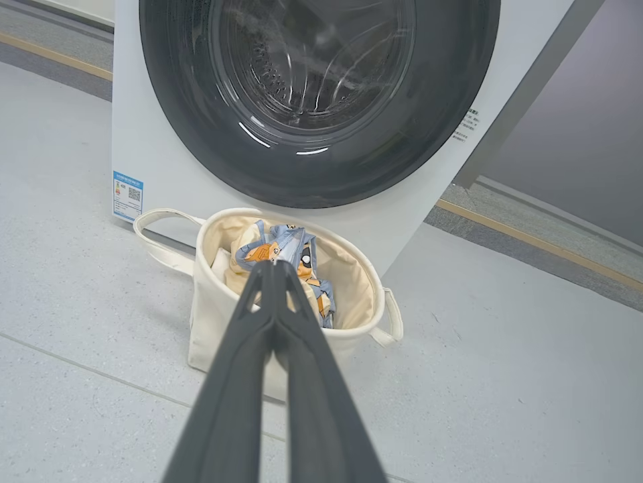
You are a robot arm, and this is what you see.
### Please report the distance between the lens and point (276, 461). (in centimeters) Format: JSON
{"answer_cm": 49.0}

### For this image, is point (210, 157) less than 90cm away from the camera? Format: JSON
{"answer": true}

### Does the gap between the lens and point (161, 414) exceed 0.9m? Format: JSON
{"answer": false}

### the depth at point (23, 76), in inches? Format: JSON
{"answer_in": 43.8}

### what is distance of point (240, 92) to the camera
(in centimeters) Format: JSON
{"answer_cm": 54.9}

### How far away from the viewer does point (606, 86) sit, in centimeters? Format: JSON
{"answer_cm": 138.1}

